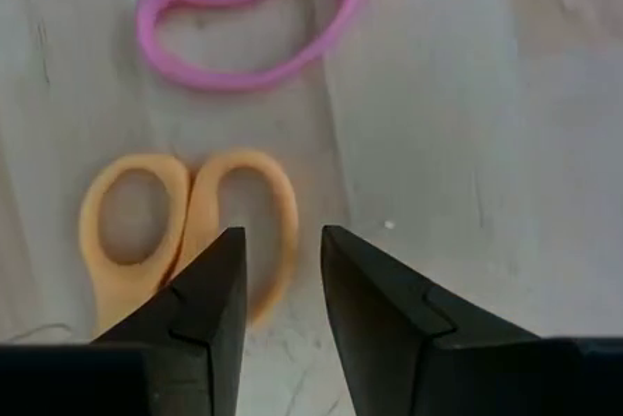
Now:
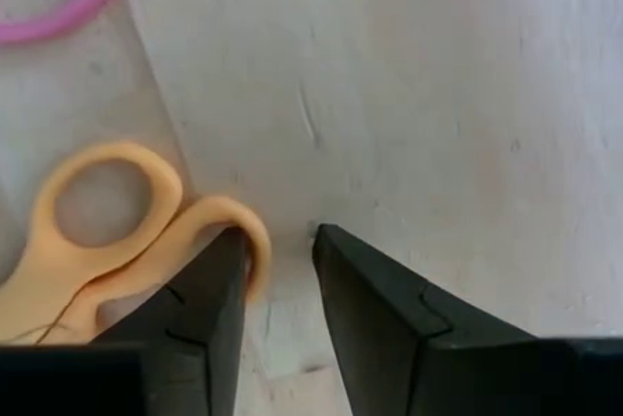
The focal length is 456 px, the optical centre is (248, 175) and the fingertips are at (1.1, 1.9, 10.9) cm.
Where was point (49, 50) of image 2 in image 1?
[242, 102]
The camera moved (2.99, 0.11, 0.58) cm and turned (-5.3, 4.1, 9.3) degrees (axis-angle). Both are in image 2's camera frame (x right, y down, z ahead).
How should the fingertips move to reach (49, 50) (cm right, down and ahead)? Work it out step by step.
In image 1: (242, 102)
Lens distortion: small
Corrected for the turn = (242, 102) rotated by (5.3, -4.1, -9.3) degrees = (193, 62)
Parallax in x = 193 - 49 = 144 px
Pixels from centre = 193 - 248 = -55 px
Depth = (focal length × move right - pixels from centre × move ahead) / parallax = (456 × 2.99 - (-55) × 0.58) / 144 = (1363.44 - (-31.9)) / 144 = 1395.34 / 144 = 9.7 cm
Right of the camera = (x - centre x) × depth / focal length = (49 - 248) × 9.7 / 456 = -4.2 cm
Down from the camera = (y - centre y) × depth / focal length = (50 - 175) × 9.7 / 456 = -2.7 cm
Offset = (right, down, depth) - fingertips = (-4.2, -2.7, 9.7) - (1.1, 1.9, 10.9) = (-5.3, -4.6, -1.2) cm
Between the fingers? no
